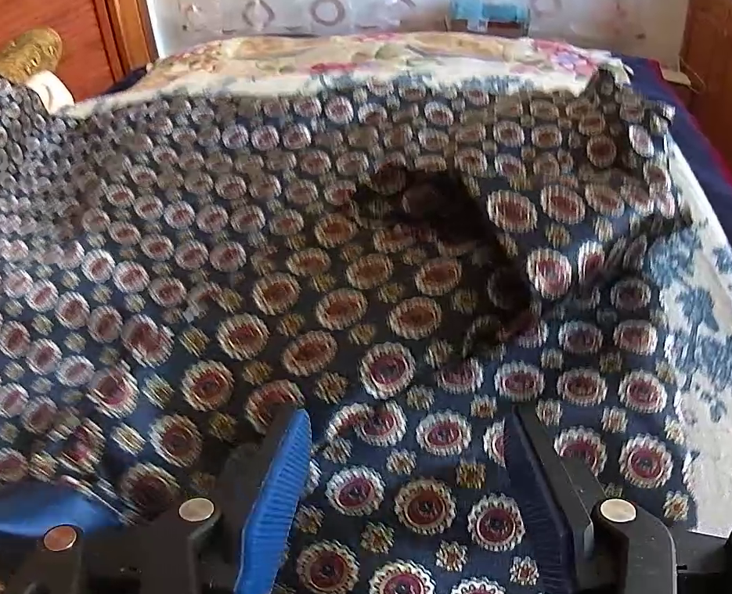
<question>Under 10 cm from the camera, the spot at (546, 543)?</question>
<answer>yes</answer>
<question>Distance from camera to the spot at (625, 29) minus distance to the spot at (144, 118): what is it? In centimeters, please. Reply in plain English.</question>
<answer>131 cm more distance.</answer>
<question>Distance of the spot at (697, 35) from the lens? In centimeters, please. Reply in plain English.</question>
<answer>Approximately 142 cm.</answer>
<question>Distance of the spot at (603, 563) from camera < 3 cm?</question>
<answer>no</answer>
